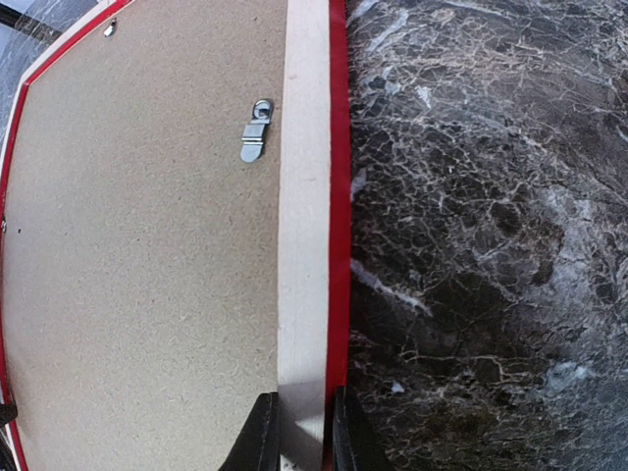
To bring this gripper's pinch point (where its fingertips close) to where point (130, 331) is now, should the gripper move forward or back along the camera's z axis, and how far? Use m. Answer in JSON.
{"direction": "forward", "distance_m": 0.041}

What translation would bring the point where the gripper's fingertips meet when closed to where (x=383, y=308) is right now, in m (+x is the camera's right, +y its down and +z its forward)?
(0.024, -0.029, 0.008)

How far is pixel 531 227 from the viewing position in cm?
8.5

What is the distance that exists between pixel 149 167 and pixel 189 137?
25 millimetres

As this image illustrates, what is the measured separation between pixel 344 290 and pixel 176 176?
82 millimetres

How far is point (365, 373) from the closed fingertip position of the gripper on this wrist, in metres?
0.022

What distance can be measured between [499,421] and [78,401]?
212 millimetres

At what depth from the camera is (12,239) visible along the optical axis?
0.210 meters

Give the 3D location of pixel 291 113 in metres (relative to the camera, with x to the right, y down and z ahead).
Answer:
(-0.004, -0.037, 0.096)

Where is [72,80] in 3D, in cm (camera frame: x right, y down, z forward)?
(-16.9, -11.3, 18.6)

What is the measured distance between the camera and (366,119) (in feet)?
0.356

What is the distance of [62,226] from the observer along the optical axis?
0.168 metres

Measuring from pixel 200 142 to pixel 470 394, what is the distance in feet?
0.433

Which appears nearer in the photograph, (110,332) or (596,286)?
(596,286)

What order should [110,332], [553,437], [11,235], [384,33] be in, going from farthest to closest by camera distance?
1. [11,235]
2. [110,332]
3. [384,33]
4. [553,437]

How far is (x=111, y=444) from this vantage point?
0.457 feet

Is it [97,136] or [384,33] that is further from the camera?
[97,136]

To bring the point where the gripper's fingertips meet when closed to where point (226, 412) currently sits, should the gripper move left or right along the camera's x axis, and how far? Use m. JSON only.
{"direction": "left", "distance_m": 0.030}

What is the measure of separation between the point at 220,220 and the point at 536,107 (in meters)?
0.116

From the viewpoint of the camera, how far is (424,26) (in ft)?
0.334

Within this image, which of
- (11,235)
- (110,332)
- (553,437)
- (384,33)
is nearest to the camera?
(553,437)

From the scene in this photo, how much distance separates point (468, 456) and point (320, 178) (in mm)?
101

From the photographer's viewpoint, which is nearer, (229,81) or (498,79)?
(498,79)

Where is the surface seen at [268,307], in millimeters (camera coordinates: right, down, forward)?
(-12, 23, 108)

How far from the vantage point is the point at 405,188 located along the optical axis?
0.334 feet

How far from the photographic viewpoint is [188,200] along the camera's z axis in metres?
0.125

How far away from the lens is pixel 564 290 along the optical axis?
0.258 feet
